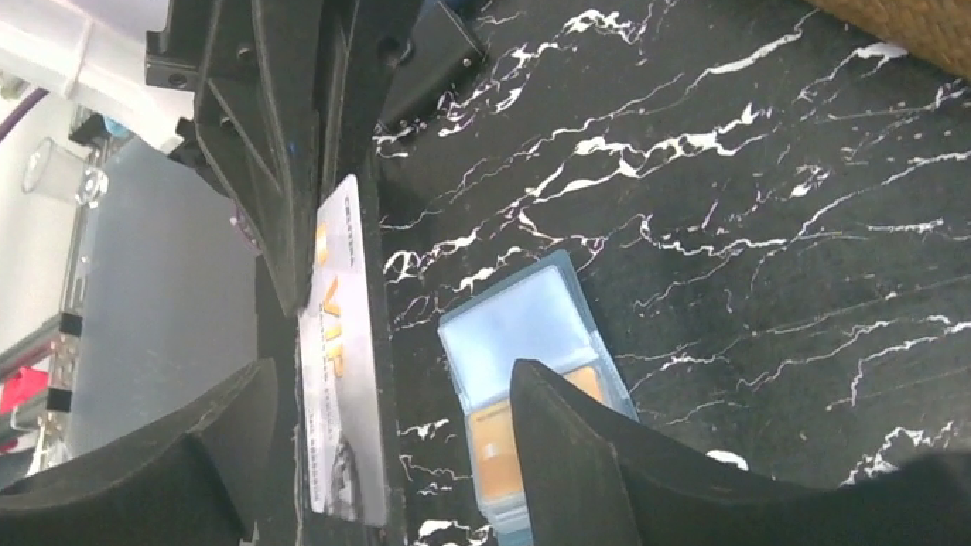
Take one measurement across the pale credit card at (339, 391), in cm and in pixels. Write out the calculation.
Real size ≈ 8.7 cm
Endpoints: (323, 200), (350, 519)
Size in pixels = √((350 − 323)² + (519 − 200)²) = 320 px
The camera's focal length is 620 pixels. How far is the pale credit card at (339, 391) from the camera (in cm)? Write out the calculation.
Distance = focal length × real size ÷ size in pixels = 620 × 8.7 ÷ 320 = 16.9 cm
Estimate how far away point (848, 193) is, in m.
0.305
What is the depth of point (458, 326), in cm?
40.2
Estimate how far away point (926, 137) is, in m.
0.292
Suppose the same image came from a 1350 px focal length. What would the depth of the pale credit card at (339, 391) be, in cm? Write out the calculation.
Distance = focal length × real size ÷ size in pixels = 1350 × 8.7 ÷ 320 = 36.7 cm
